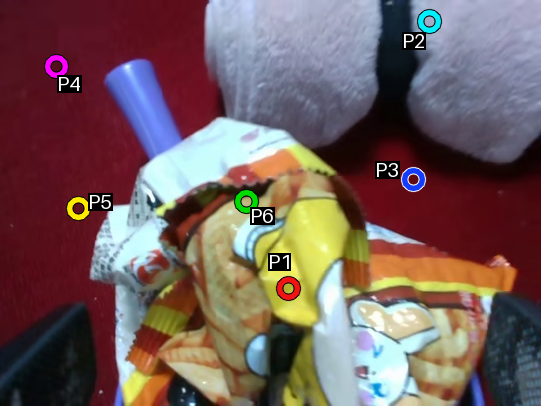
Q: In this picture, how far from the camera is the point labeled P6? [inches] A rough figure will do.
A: 5 in
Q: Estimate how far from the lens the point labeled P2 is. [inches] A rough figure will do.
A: 9 in
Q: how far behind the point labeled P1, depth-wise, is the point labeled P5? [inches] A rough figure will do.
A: 6 in
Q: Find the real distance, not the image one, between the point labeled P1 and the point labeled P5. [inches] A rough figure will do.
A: 8 in
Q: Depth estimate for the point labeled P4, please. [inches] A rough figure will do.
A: 12 in
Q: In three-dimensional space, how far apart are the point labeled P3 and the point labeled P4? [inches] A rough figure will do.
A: 9 in
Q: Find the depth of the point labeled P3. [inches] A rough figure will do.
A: 11 in
